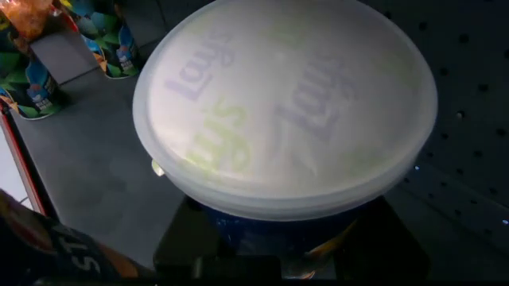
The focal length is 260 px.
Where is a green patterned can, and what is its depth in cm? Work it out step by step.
Location: (96, 14)
Edges: (87, 44), (124, 21)
Size in the image = √((124 − 87)² + (44 − 21)²) = 44 px
Actual size ≈ 6.2 cm
Depth = focal length × actual size / size in the image = 260 × 6.2 / 44 = 36.6 cm
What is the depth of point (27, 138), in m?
0.350
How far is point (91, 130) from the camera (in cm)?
35.3
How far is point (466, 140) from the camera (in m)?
0.197
